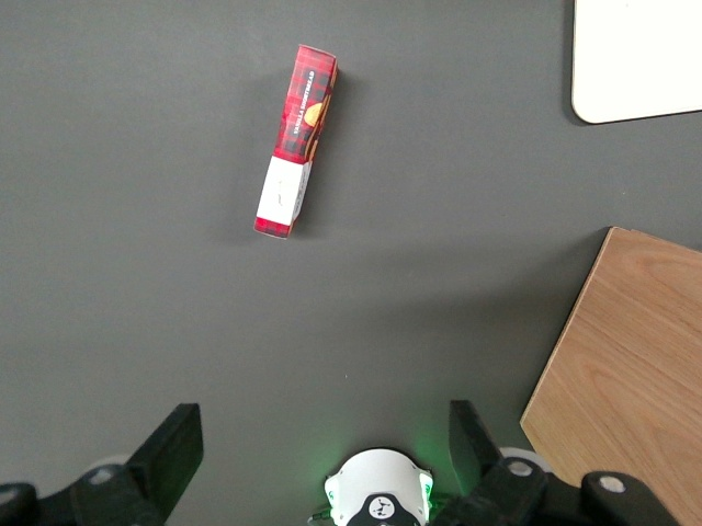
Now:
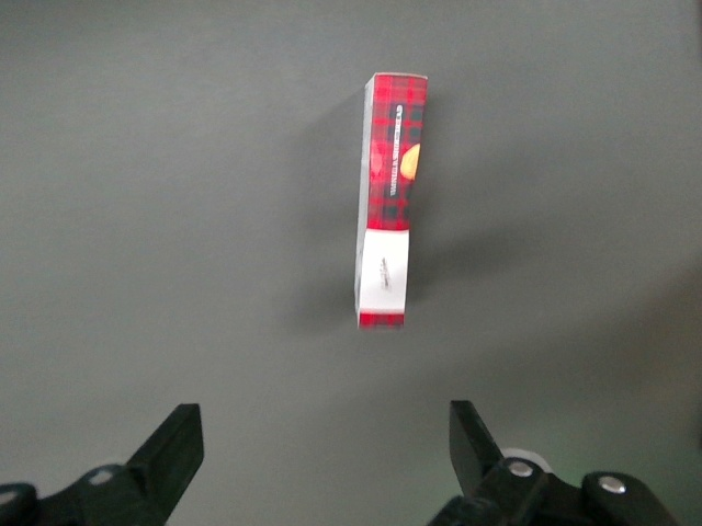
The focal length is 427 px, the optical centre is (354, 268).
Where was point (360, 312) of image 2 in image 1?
[256, 218]
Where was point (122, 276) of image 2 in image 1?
[91, 155]
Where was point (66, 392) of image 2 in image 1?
[22, 238]
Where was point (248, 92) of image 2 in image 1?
[220, 40]
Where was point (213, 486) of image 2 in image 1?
[122, 350]
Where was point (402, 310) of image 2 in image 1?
[288, 223]
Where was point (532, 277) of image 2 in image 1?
[407, 242]
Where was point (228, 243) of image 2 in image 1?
[179, 152]
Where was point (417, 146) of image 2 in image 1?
[320, 104]
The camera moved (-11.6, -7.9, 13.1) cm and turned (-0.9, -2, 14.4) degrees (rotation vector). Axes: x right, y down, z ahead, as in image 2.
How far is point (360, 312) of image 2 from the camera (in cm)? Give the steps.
Match in image 1: (256, 218)
Lens distortion: small
Without the rotation = (256, 218) rotated by (0.9, 2, -14.4) degrees = (261, 236)
Shift in x = 261 - 360 = -99 px
Pixels from centre = 261 - 354 = -93 px
Depth = (focal length * move right - pixels from centre * move ahead) / shift = (427 * (-11.6) - (-93) * 13.1) / (-99) = (-4953.2 - (-1218.3)) / (-99) = -3734.9 / (-99) = 37.7 cm
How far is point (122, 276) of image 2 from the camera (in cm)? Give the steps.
Match in image 1: (91, 155)
Lens distortion: small
Without the rotation = (91, 155) rotated by (0.9, 2, -14.4) degrees = (90, 216)
Shift in y = 216 - 276 = -60 px
Pixels from centre = 216 - 268 = -52 px
Depth = (focal length * move down - pixels from centre * move ahead) / shift = (427 * (-7.9) - (-52) * 13.1) / (-60) = (-3373.3 - (-681.2)) / (-60) = -2692.1 / (-60) = 44.9 cm
